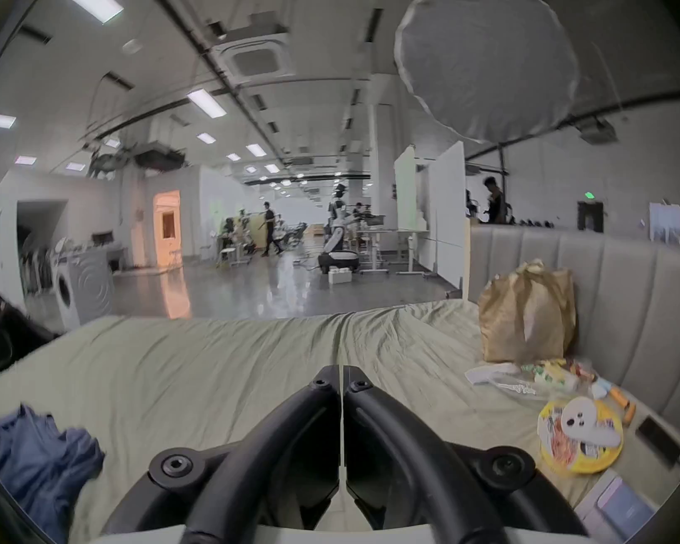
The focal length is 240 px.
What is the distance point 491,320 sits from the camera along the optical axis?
0.541 m

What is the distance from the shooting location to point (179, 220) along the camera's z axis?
19.402 ft

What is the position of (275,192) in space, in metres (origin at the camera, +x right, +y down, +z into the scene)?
(-2.086, -2.528, 7.152)

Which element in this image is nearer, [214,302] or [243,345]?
[243,345]

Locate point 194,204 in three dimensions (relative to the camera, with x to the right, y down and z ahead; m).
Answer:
(-4.247, -1.944, 5.905)

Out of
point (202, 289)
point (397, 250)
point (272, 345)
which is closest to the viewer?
point (272, 345)

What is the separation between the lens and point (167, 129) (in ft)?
16.254

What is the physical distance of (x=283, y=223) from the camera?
269.12 inches

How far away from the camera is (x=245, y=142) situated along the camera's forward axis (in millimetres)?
6575

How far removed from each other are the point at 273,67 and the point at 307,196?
471.2cm

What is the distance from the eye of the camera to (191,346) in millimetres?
690

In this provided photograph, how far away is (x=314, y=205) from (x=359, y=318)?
675.5 cm

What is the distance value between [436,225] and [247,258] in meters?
4.717

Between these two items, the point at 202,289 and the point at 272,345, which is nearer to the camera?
the point at 272,345

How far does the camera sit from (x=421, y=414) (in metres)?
0.396

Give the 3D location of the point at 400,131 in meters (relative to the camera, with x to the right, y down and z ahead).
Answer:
(1.597, -3.712, 5.411)

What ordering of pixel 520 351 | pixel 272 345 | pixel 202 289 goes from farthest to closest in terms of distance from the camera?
pixel 202 289 → pixel 272 345 → pixel 520 351

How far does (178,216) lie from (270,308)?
225.06 inches

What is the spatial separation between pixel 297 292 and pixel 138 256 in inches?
238.38

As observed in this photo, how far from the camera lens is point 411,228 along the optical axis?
3630mm

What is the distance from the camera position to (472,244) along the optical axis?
3.056 ft

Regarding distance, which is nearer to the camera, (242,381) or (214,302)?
(242,381)

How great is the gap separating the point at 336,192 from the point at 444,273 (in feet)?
7.710
